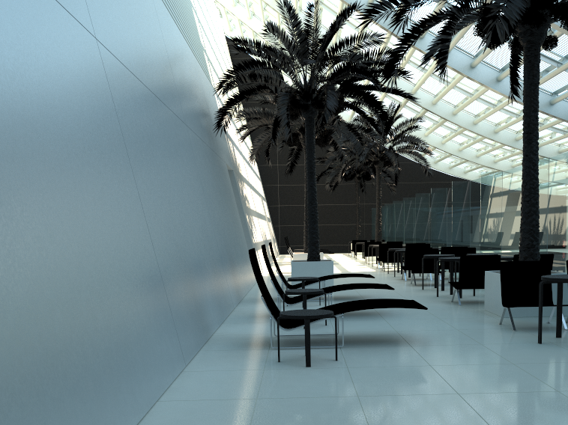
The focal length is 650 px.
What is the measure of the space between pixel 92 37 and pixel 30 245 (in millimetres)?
3404

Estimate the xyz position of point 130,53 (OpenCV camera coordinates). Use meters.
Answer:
(-1.82, -1.86, 8.25)

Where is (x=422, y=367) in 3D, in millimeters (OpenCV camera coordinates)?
(1343, 1500, 6159)

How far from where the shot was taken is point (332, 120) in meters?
18.3

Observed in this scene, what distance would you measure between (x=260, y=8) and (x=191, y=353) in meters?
26.3

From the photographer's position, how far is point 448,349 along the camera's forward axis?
23.2ft

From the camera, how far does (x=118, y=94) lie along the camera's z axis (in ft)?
22.6

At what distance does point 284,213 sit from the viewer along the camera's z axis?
40594mm

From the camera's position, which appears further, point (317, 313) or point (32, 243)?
point (317, 313)

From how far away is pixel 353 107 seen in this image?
1672 centimetres

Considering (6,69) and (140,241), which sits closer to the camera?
(6,69)

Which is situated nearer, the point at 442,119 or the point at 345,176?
the point at 442,119

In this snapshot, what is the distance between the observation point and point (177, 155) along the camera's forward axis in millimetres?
9801

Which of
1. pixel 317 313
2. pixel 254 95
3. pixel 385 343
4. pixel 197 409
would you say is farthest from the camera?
pixel 254 95

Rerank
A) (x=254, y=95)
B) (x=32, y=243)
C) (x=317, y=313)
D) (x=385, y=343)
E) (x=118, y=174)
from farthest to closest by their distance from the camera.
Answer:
(x=254, y=95) → (x=385, y=343) → (x=317, y=313) → (x=118, y=174) → (x=32, y=243)

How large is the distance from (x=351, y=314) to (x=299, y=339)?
97.4 inches

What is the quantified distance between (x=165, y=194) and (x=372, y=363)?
10.7 feet

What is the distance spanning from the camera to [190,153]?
444 inches

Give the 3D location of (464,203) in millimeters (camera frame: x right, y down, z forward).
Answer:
(4995, -255, 18087)

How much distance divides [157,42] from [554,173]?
24.1 ft

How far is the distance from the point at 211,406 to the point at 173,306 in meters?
1.94

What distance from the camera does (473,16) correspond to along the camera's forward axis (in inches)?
441

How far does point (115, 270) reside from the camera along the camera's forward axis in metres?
5.06
